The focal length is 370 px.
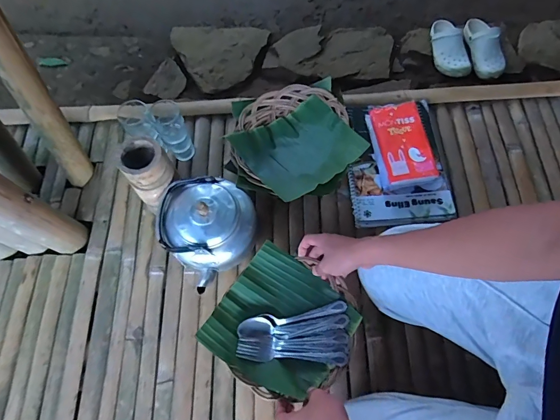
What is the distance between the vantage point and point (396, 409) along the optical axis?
0.561 metres

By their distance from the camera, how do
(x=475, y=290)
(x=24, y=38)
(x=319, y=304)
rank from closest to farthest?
(x=475, y=290) → (x=319, y=304) → (x=24, y=38)

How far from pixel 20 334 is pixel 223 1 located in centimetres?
145.1

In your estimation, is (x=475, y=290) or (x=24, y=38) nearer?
(x=475, y=290)

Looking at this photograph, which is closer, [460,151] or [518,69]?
[460,151]

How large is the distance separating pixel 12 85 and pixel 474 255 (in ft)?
2.665

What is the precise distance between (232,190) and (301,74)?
2.537 ft

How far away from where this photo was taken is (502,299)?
48.1 cm

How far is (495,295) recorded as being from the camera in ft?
1.598

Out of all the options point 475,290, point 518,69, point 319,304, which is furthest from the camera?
point 518,69

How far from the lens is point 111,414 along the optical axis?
0.690 m

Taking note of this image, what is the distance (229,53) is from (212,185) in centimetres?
85.1

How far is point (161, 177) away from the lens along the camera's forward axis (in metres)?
0.698

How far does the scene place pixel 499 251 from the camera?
0.398 meters

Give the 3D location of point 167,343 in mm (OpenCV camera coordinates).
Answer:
(-222, 263, 743)

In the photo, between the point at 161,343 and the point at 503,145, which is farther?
the point at 503,145

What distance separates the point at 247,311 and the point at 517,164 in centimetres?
68.1

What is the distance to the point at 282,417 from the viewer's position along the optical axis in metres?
0.553

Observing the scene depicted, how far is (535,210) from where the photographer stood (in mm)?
365

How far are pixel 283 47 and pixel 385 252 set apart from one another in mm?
1123

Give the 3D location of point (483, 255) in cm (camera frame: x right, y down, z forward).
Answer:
(23.4, 5.3, 41.4)

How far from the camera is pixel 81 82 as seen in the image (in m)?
1.439

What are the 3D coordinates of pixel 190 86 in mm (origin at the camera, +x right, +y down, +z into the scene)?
(-341, -472, 1389)
